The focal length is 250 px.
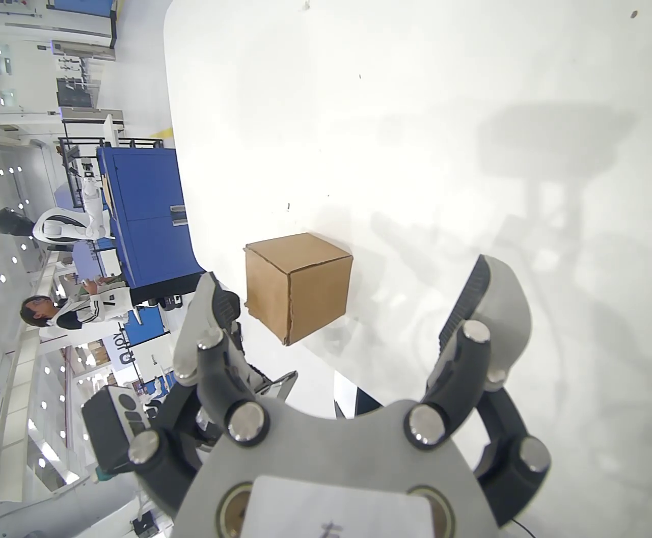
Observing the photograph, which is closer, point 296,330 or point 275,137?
point 296,330

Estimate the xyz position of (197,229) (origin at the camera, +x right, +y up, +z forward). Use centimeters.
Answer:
(-34.8, 6.4, 59.8)

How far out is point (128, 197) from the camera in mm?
1015

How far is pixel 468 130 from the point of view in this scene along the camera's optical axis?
163 millimetres

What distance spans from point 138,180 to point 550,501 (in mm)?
1460

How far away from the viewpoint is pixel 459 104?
0.536 feet

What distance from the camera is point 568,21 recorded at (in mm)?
116

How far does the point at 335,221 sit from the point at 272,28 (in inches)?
9.30

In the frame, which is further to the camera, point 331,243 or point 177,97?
point 177,97

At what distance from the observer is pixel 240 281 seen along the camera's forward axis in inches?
18.88

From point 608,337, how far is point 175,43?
769 mm

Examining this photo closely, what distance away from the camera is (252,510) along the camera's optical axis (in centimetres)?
4.3

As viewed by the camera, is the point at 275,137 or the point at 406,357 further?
the point at 275,137

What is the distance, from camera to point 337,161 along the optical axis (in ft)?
0.805

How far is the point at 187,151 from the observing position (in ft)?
1.764

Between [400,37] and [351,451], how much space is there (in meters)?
0.247

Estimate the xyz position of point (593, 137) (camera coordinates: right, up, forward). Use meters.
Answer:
(0.136, 0.062, 0.123)

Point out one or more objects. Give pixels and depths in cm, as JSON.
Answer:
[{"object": "carton", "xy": [297, 285], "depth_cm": 21.3}]
